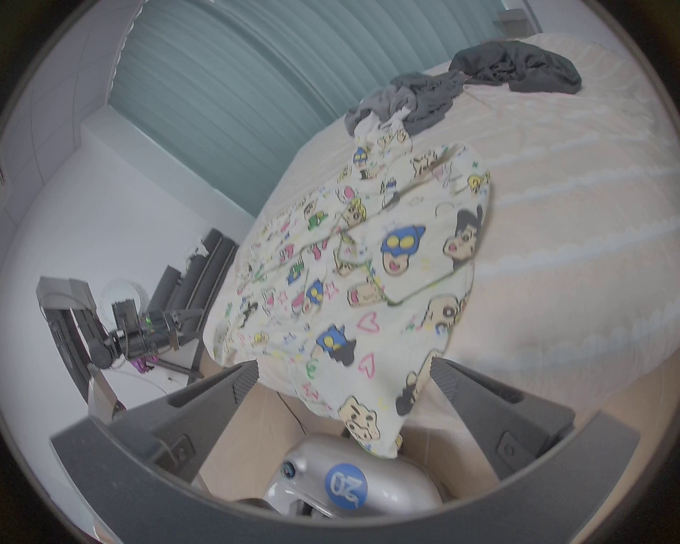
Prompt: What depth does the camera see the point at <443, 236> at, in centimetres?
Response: 15.0 cm

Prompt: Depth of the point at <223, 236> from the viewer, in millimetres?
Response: 1949 mm

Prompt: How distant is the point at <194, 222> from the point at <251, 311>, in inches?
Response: 86.4 in

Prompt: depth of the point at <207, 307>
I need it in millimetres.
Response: 1655 mm

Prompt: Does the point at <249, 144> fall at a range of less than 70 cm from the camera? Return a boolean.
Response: False

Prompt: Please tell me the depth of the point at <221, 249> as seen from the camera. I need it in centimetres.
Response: 191.0 cm

